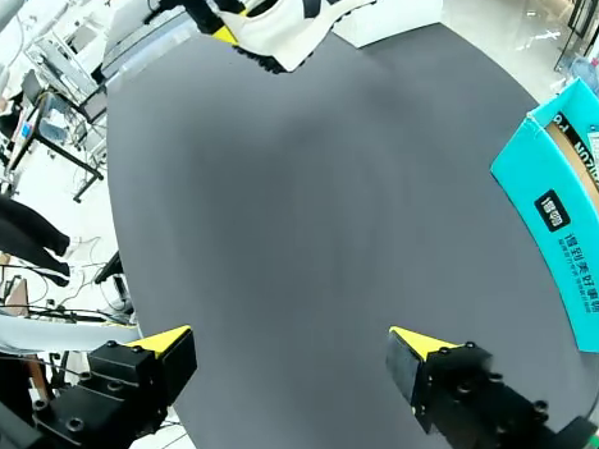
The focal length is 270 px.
How far does the point at (398, 122) lie from the point of view of this shot? -> Roughly 43.6 centimeters from the viewpoint.
How far does the point at (94, 111) lie from the point of view of this shot? -> Roughly 137.9 centimeters from the viewpoint.
How far does the point at (378, 172) lie from the point of view of this shot? -> Roughly 41.5 centimeters from the viewpoint.
How far does the point at (254, 31) lie from the point of view of this shot? -> Roughly 24.4 centimeters from the viewpoint.
How far does the point at (353, 94) lie from the point of view of this shot? -> Roughly 47.4 centimeters from the viewpoint.
How far does the point at (164, 224) lie from the point of view of this shot? -> Roughly 46.6 centimeters from the viewpoint.
what's the real distance the point at (353, 94) to the point at (164, 224) -> Roughly 44.3 centimeters in a straight line.
